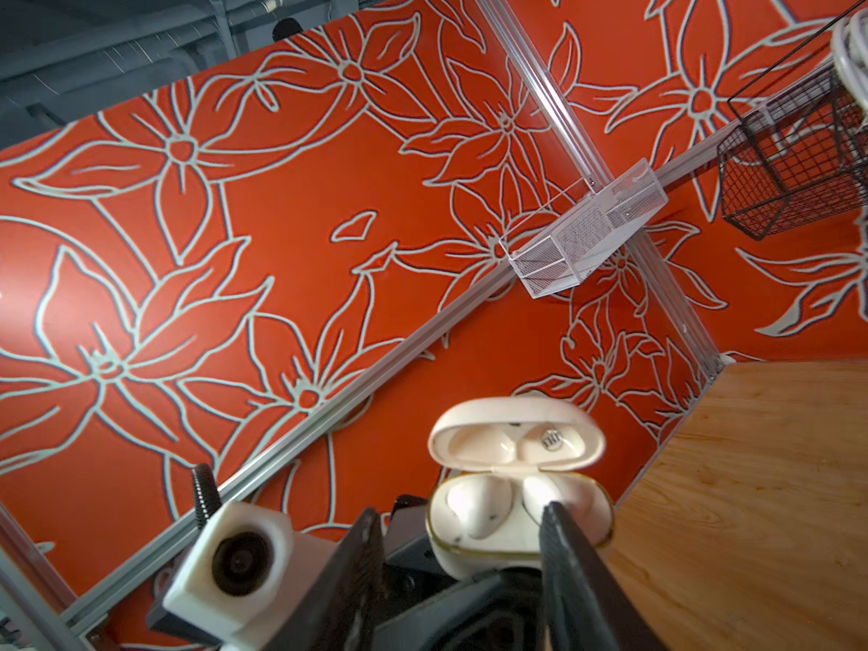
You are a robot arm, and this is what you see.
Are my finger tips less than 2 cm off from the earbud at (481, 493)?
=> Yes
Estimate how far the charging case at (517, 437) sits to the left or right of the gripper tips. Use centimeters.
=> right: 1.8
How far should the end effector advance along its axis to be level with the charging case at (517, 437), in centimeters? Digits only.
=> 2.4
